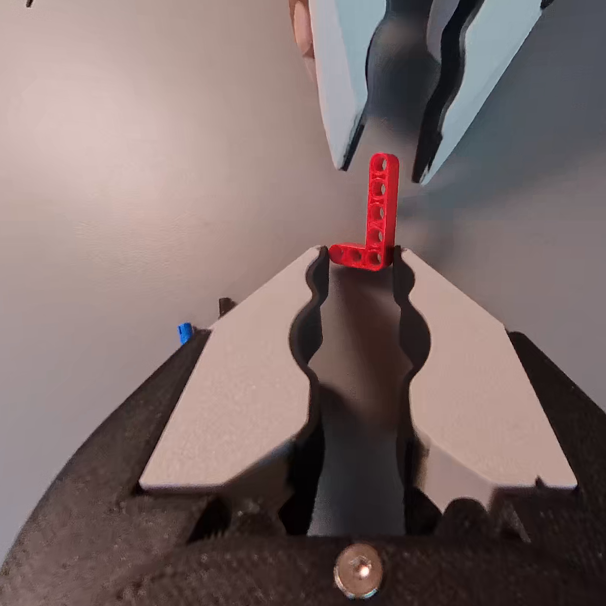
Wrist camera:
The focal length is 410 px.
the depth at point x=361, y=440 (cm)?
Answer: Looks like 14.5 cm.
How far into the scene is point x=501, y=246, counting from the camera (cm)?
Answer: Approximately 14.6 cm.
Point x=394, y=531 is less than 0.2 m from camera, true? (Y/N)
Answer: Y
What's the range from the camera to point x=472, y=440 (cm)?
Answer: Point x=472, y=440 sits about 6.7 cm away.
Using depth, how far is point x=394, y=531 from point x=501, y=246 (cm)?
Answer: Roughly 10.9 cm in a straight line.
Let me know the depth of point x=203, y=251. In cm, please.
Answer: The camera is 17.1 cm from point x=203, y=251.
